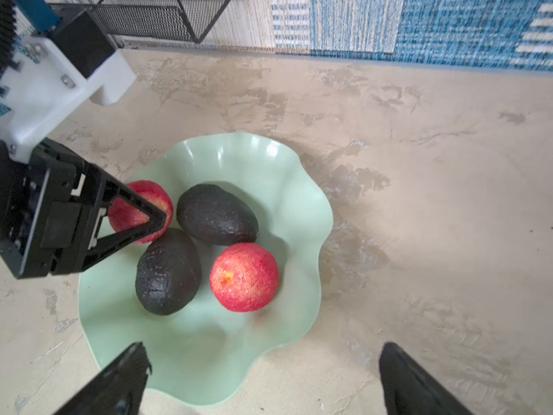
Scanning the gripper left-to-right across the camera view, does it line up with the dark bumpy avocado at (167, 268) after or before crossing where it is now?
before
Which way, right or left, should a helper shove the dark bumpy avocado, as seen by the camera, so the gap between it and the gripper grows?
left
